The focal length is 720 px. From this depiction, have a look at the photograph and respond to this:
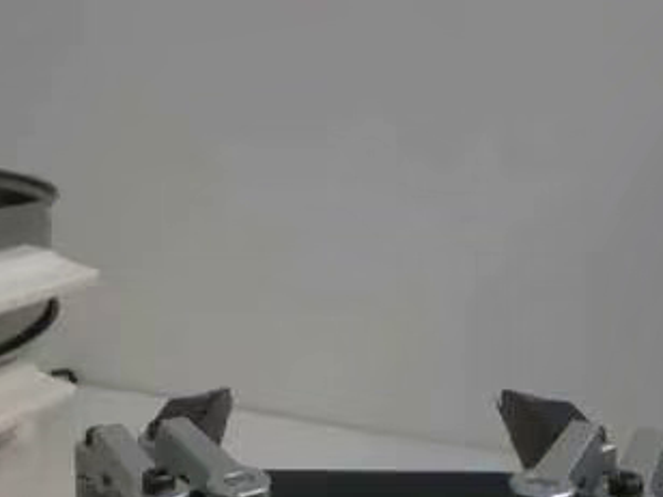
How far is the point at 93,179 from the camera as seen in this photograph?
0.671m

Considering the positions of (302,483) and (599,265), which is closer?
(302,483)

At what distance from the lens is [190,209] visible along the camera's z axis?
657 millimetres

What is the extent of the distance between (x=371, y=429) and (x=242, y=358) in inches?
5.40

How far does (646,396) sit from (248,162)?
40.2cm

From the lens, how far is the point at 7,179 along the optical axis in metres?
0.473

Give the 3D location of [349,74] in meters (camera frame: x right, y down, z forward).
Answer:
(0.016, -0.149, 0.609)

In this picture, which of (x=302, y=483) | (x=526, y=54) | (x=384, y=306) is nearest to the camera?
(x=302, y=483)

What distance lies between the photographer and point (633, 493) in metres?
0.151

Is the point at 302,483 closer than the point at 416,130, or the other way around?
the point at 302,483

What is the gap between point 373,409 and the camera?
0.657 metres

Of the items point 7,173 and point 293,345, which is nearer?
point 7,173

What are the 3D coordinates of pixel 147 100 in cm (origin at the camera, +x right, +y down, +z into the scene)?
(-16.7, -13.5, 64.9)

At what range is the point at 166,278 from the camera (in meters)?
0.674

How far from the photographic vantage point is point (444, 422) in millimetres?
647

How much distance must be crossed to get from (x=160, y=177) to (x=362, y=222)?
192 millimetres

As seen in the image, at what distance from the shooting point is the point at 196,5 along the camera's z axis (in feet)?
2.055

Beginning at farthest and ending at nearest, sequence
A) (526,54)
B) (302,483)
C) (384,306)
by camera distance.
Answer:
(384,306)
(526,54)
(302,483)

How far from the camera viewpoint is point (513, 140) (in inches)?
23.32

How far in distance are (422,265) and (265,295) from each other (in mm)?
147

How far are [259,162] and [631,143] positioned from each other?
12.37 inches

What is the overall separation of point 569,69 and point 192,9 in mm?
326

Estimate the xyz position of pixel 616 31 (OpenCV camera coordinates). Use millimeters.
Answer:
(227, -173, 563)
